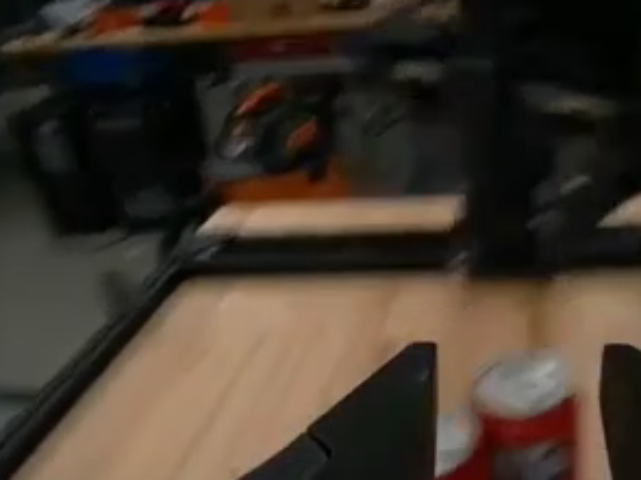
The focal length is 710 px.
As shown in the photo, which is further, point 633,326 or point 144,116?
point 144,116

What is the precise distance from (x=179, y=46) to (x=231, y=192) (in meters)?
1.077

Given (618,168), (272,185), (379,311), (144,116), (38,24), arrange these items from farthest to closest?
(38,24), (144,116), (272,185), (379,311), (618,168)

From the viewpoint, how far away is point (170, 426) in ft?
1.976

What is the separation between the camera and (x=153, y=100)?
3.049m

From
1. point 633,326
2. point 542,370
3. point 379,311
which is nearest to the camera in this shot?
point 542,370

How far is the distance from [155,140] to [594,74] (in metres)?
2.821

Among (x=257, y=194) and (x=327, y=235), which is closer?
(x=327, y=235)

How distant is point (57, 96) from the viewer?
3.247 meters

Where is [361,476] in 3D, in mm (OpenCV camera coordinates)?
(4, 22, 64)

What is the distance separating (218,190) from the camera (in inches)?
97.15

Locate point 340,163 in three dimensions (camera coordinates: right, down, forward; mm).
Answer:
(79, -270, 2548)

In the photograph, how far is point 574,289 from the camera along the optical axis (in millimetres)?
664

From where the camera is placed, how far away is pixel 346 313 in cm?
70.6

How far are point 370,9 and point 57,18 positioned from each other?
1.310 meters

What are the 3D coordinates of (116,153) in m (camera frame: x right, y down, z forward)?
(-0.795, -0.347, 3.046)

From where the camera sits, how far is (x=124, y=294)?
2.543ft

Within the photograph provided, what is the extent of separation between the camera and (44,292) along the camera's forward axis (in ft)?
9.254

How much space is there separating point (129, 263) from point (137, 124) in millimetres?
547

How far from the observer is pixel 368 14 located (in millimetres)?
2839

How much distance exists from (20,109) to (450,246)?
285.1 cm

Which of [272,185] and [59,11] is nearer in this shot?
[272,185]

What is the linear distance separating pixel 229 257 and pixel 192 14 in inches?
98.98
